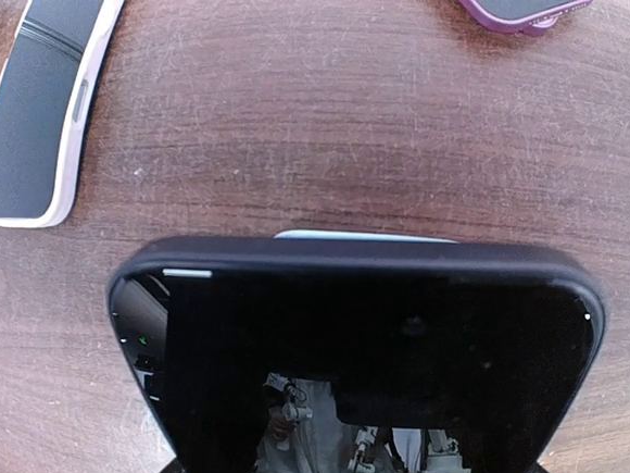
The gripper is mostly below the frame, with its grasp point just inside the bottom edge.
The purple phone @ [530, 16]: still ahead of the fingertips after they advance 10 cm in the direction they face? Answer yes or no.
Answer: No.
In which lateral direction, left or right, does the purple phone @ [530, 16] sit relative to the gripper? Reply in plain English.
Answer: The purple phone @ [530, 16] is positioned to the gripper's right.
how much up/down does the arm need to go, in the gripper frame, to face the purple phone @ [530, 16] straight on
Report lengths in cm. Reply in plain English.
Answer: Measured in the wrist cam image, the purple phone @ [530, 16]'s vertical distance from the end effector's aim line is 12.8 cm up.
